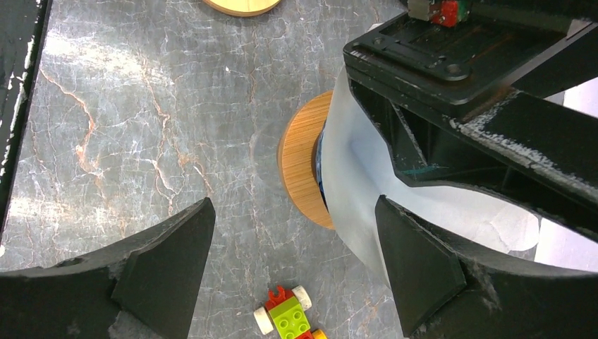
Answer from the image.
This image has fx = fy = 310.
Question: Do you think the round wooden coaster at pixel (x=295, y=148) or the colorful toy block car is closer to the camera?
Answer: The round wooden coaster

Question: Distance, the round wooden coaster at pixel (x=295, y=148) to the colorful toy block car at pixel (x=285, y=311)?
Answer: About 7.6 inches

